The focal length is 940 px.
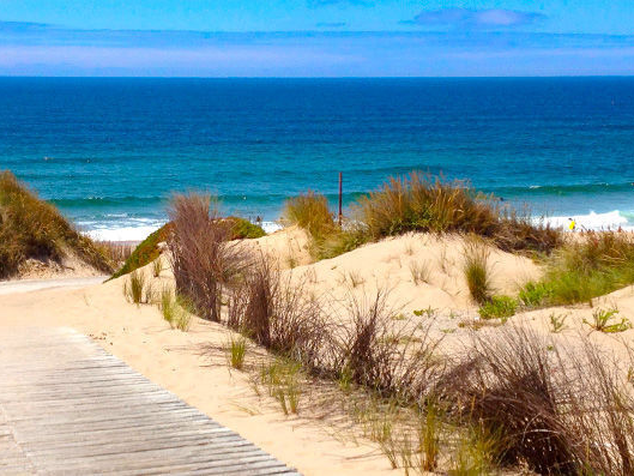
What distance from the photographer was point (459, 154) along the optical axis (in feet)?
173

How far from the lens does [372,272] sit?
12.5m

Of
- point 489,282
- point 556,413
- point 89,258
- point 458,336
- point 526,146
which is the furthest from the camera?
point 526,146

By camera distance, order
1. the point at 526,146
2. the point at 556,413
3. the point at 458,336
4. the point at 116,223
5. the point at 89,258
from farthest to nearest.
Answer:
1. the point at 526,146
2. the point at 116,223
3. the point at 89,258
4. the point at 458,336
5. the point at 556,413

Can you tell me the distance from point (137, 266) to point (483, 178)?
1150 inches

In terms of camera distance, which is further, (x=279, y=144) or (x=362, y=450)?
(x=279, y=144)

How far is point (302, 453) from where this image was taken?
5.41m

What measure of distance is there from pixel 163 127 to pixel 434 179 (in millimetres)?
59666

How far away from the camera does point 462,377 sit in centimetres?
556

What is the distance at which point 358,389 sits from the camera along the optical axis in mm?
6629

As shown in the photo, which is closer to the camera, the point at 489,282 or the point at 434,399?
the point at 434,399

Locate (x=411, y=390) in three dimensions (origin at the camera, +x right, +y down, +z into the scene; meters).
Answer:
(0.63, 1.01, 6.24)

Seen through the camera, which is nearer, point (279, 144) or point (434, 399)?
point (434, 399)

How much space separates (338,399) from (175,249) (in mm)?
5029

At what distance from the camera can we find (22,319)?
11.4 m

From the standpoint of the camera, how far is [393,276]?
12282mm

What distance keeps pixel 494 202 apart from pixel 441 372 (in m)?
8.74

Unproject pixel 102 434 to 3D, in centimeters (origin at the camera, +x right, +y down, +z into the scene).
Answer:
(-125, 115, 549)

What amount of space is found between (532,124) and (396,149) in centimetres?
2365

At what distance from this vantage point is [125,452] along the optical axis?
5.17 m

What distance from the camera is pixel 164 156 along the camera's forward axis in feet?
164

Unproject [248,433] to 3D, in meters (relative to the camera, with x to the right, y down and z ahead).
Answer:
(-0.42, 1.21, 5.82)

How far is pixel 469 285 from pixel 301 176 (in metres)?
31.4
